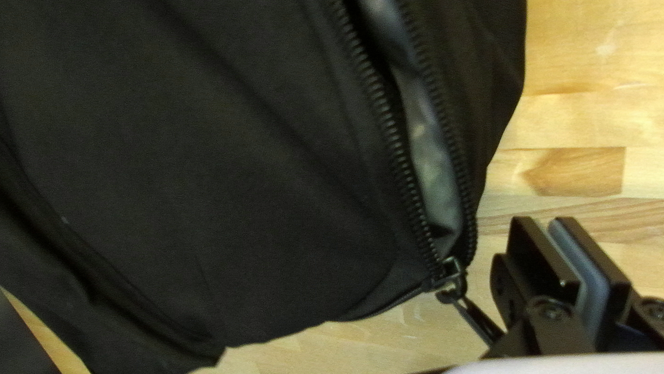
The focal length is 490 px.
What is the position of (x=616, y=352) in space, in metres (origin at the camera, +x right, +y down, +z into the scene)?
(0.069, 0.040, 0.113)

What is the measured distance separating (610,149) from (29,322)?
33.50 inches

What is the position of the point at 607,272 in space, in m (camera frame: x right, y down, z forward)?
(0.070, 0.022, 0.120)

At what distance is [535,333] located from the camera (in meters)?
0.104

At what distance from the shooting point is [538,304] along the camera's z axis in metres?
0.114

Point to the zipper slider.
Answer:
(446, 275)

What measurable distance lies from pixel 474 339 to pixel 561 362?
277mm

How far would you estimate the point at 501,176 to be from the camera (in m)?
0.268

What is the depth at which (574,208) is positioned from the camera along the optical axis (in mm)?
258

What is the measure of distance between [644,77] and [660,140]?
0.032 metres

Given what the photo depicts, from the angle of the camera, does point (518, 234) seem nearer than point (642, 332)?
No

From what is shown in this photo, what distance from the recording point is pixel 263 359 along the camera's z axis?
1.550 ft

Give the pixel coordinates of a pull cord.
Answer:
[479, 321]

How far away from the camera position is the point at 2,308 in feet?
2.828

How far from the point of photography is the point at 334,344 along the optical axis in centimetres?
41.2

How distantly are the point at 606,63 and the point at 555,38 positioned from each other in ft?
0.082

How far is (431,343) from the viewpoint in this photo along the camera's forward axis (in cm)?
35.7

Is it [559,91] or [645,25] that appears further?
[559,91]

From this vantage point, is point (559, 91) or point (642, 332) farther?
point (559, 91)
